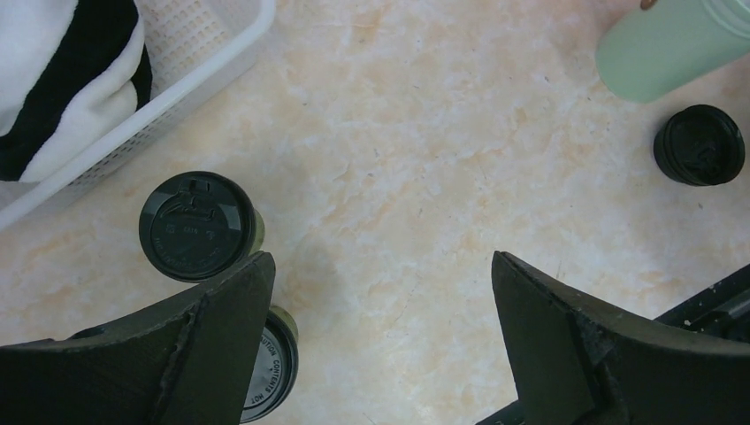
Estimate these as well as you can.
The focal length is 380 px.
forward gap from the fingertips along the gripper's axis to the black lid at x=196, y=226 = 102 millimeters
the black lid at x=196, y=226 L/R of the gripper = Left
